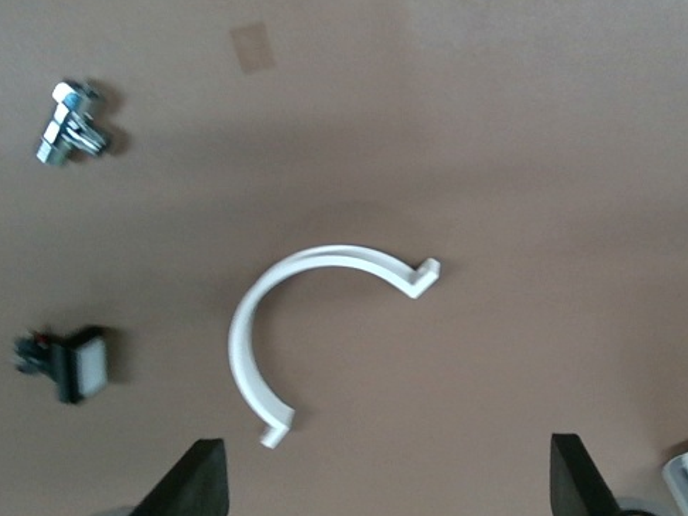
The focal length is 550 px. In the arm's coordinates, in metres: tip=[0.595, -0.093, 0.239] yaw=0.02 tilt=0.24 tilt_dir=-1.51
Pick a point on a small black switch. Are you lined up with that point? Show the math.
Small black switch: pixel (72, 363)
Spot straight below the gripper: (407, 216)
Error right in the picture ~ -0.245 m
Error up in the picture ~ -0.095 m
Picture right, in the arm's axes = (cos(yaw), sin(yaw)) = (cos(0.02), sin(0.02)) = (1.000, 0.020)
Picture up, in the arm's axes = (-sin(yaw), cos(yaw)) = (-0.020, 1.000)
Move = error right * picture right + error up * picture up = -0.245 * (1.000, 0.020) + (-0.095) * (-0.020, 1.000) = (-0.243, -0.100) m
Goal = tip + move = (0.595, -0.093) + (-0.243, -0.100) = (0.352, -0.193) m
Length of the move = sqrt((-0.243)**2 + (-0.100)**2) = 0.263 m
Lined up (within 0.02 m)? 0.263 >= 0.02, so no
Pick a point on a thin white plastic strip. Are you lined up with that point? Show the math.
Thin white plastic strip: pixel (264, 288)
Spot straight below the gripper: (407, 216)
Error right in the picture ~ -0.103 m
Error up in the picture ~ -0.044 m
Picture right, in the arm's axes = (cos(yaw), sin(yaw)) = (cos(0.02), sin(0.02)) = (1.000, 0.020)
Picture up, in the arm's axes = (-sin(yaw), cos(yaw)) = (-0.020, 1.000)
Move = error right * picture right + error up * picture up = -0.103 * (1.000, 0.020) + (-0.044) * (-0.020, 1.000) = (-0.102, -0.046) m
Goal = tip + move = (0.595, -0.093) + (-0.102, -0.046) = (0.493, -0.139) m
Length of the move = sqrt((-0.102)**2 + (-0.046)**2) = 0.112 m
Lined up (within 0.02 m)? 0.112 >= 0.02, so no
